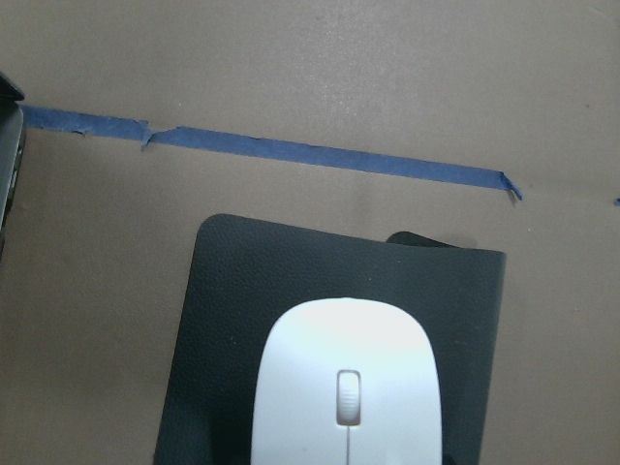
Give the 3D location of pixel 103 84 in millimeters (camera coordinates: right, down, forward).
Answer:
(-95, -69, 207)

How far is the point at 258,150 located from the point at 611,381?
21.4 centimetres

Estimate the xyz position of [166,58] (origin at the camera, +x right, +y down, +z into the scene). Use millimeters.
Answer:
(-69, -84, 215)

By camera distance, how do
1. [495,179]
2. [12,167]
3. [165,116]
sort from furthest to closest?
[495,179]
[165,116]
[12,167]

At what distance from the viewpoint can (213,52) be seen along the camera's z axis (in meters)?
0.220

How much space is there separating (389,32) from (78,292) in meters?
0.200

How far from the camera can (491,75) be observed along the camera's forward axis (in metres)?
0.249

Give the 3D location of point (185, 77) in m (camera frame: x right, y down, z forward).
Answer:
(-0.060, -0.075, 0.215)

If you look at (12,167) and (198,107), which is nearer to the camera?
(12,167)

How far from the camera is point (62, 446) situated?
17.8 cm

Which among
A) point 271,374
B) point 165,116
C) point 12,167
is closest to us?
point 271,374

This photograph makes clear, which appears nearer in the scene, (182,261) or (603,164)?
(182,261)

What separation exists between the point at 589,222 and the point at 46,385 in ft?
0.898

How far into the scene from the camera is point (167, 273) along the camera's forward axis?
0.198 meters

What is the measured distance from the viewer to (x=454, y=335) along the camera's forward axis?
20.4 centimetres

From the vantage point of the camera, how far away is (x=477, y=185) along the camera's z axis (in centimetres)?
23.4

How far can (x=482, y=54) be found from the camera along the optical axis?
9.84 inches

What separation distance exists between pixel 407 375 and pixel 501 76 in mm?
188

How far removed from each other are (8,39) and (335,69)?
0.152 meters

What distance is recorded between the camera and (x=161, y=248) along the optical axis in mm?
199

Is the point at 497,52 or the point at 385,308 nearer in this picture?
the point at 385,308

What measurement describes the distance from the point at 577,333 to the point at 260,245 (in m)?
0.169

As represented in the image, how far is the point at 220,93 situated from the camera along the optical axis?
8.54 inches
